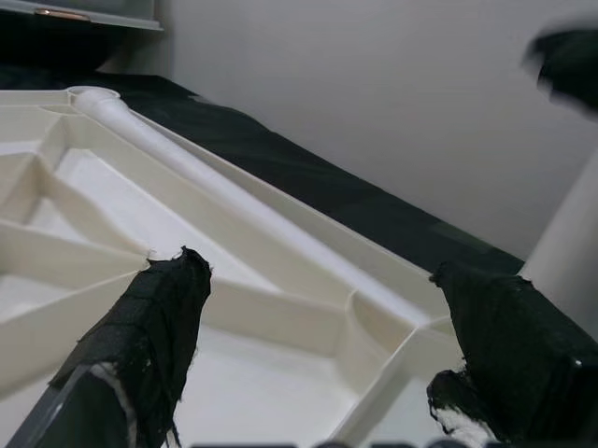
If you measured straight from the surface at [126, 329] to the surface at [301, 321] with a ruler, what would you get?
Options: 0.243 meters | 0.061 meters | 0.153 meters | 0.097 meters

0.153 meters

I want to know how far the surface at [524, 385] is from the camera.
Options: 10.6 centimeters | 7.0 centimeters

7.0 centimeters

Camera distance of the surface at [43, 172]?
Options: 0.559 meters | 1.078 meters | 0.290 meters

0.290 meters

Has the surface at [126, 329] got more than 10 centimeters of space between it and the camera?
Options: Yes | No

No

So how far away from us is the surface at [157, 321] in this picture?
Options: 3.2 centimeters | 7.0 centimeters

7.0 centimeters

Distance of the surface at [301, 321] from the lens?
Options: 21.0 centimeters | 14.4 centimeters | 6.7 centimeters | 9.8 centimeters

21.0 centimeters

